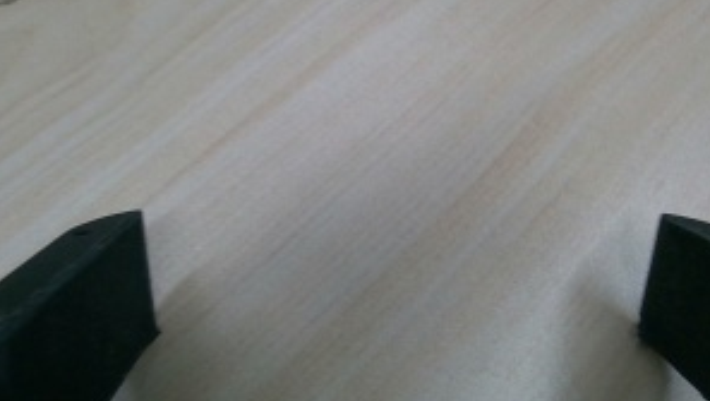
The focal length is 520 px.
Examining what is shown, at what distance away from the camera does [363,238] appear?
0.345 feet

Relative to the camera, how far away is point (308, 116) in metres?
0.12

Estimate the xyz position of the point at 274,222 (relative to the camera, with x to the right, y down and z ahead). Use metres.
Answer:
(-0.017, 0.004, 0.106)

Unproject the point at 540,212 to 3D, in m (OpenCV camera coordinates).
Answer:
(0.039, 0.002, 0.108)

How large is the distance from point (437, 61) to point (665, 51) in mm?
57

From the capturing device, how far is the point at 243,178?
0.11m

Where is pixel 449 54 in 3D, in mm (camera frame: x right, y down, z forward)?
(23, -36, 127)

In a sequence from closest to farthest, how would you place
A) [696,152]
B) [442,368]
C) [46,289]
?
1. [46,289]
2. [442,368]
3. [696,152]

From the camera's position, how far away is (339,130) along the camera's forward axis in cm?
11.7

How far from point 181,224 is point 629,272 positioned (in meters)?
0.09

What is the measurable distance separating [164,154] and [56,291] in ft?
0.19

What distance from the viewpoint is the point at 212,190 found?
0.11 m

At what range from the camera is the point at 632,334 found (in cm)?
9.7

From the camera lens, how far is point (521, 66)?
0.13 meters

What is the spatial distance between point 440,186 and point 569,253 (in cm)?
2.9

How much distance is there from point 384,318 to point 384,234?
0.056 ft

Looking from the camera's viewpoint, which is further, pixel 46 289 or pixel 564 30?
pixel 564 30

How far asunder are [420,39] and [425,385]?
0.268ft

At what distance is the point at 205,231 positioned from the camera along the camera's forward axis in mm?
105

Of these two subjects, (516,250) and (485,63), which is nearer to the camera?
(516,250)

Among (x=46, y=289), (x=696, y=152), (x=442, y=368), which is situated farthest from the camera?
(x=696, y=152)

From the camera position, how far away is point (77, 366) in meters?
0.06

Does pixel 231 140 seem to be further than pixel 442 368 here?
Yes
